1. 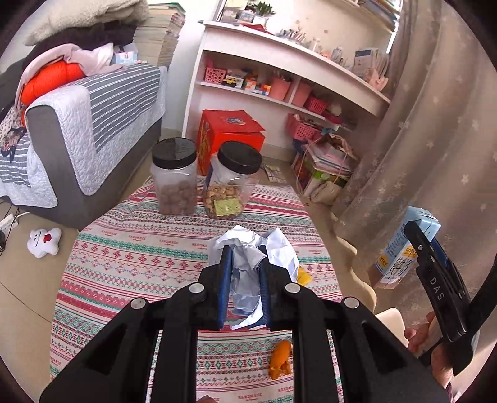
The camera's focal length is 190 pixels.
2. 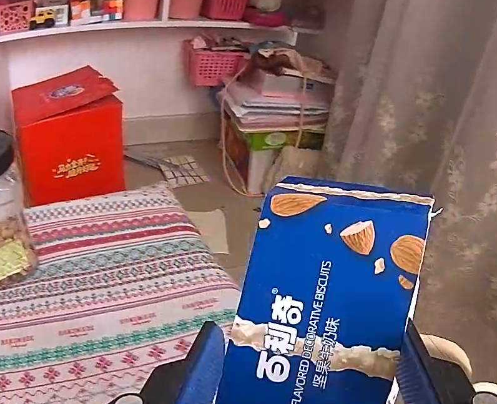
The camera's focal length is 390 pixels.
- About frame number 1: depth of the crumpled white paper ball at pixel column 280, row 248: 0.139 m
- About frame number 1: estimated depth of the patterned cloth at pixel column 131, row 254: 0.325 m
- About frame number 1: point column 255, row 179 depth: 0.398 m
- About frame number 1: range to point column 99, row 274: 0.270 m
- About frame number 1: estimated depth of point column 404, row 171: 0.580 m
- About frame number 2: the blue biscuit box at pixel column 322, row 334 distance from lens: 0.114 m
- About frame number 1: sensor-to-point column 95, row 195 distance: 0.465 m
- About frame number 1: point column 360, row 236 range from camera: 0.830 m
